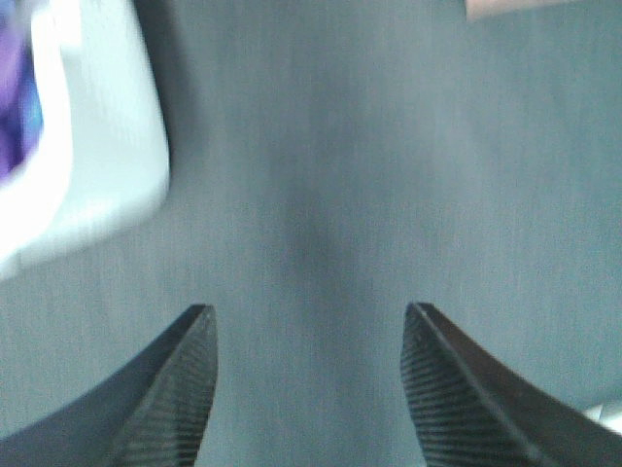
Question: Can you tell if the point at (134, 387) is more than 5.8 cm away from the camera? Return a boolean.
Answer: true

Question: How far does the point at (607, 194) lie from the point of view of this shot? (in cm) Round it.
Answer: 39

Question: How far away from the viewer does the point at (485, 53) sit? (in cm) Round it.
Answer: 39

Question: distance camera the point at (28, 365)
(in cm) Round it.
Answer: 39

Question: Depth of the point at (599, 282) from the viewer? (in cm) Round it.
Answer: 39

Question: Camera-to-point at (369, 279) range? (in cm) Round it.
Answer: 39

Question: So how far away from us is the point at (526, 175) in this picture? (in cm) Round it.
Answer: 39

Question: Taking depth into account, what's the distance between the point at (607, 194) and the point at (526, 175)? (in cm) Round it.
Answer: 7

